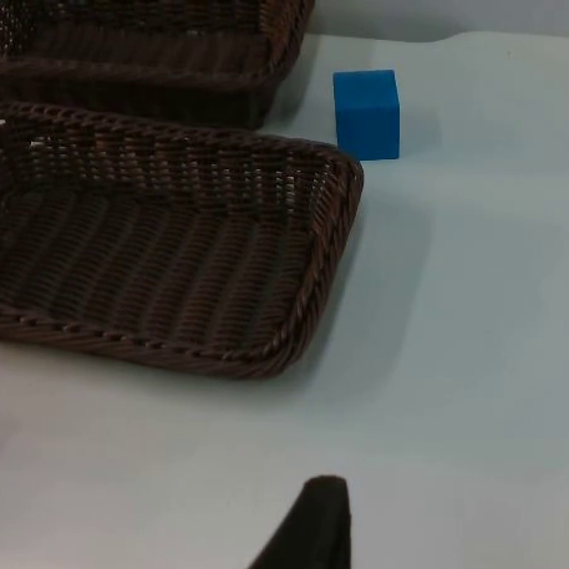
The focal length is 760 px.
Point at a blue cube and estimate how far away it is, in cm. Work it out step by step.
Location: (366, 112)
Edges: (365, 71), (370, 160)
Span in pixels = sqrt((370 - 365)**2 + (160 - 71)**2) = 89 px
Actual span ~ 6.7 cm
Distance from the camera = focal length * actual span / span in pixels = 760 * 6.7 / 89 = 57.2 cm
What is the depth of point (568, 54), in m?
0.703
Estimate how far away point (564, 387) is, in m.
0.463
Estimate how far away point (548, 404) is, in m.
0.455
